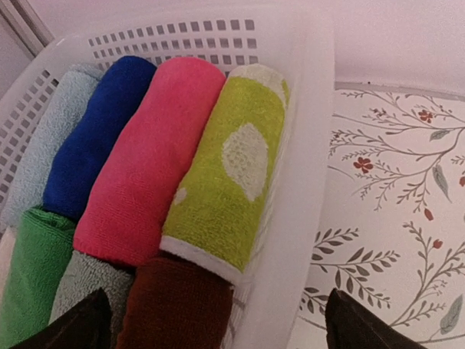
<question>Counting the green roll at pixel (28, 271) and the pink roll at pixel (143, 164), how many lie further left in the image than the pink roll at pixel (143, 164): none or one?
[a] one [b] none</question>
<answer>[a]</answer>
<question>Which of the two gets the smaller horizontal pixel coordinate, the green roll at pixel (28, 271) or the pink roll at pixel (143, 164)?
[a] the green roll [b] the pink roll</question>
<answer>[a]</answer>
<question>If this photo were printed on thin paper and held up to a light, would the lime roll at pixel (227, 172) look to the left or right of the light blue roll at pixel (47, 141) when seen from the back?
[a] left [b] right</question>
<answer>[a]</answer>
<question>In a mirrored copy of this image, which would be further right, the maroon roll at pixel (177, 310) or the dark blue roll at pixel (97, 133)?
[a] the maroon roll [b] the dark blue roll</question>
<answer>[b]</answer>
<question>Suppose a gust pushed the light blue roll at pixel (47, 141) leftward in the camera's view. Would that bring it nearer to the lime roll at pixel (227, 172) side to side?
[a] yes [b] no</question>
<answer>[b]</answer>
<question>If a scanner swept across the photo starting from its left edge, which would it reach first, the dark blue roll at pixel (97, 133) or the maroon roll at pixel (177, 310)?
[a] the maroon roll [b] the dark blue roll</question>
<answer>[b]</answer>
